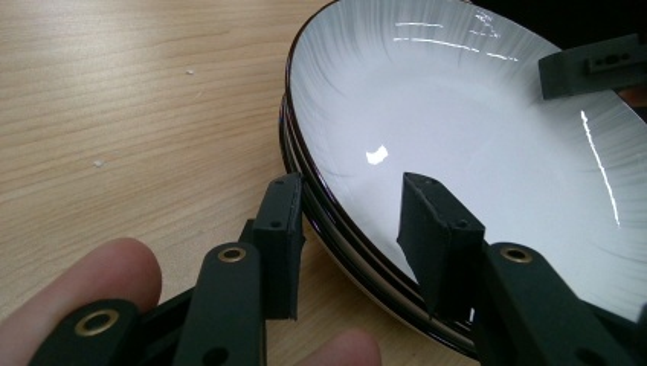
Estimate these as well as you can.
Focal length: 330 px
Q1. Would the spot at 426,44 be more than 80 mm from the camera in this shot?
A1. Yes

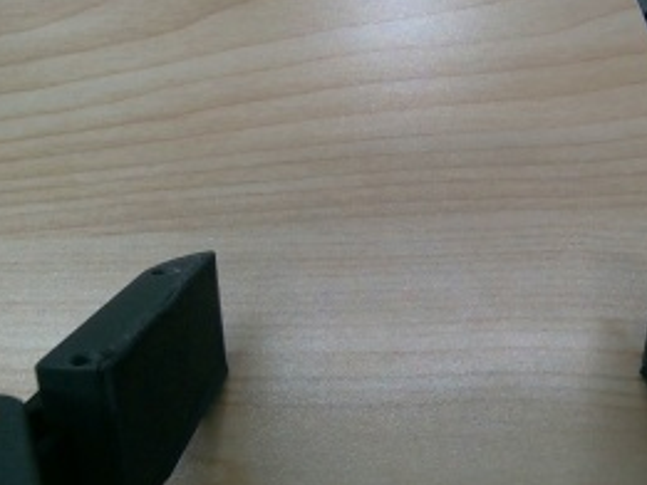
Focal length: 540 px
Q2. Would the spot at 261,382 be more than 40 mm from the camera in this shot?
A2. Yes

